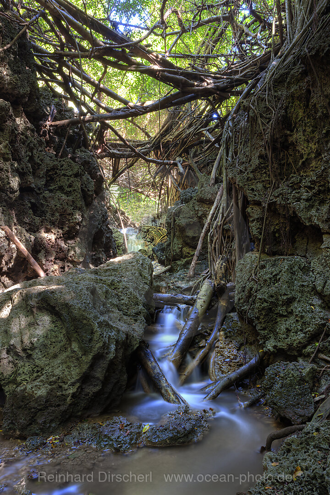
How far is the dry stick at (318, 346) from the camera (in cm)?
296.1
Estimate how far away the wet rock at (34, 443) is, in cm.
241.0
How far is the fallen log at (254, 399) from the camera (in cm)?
308.8
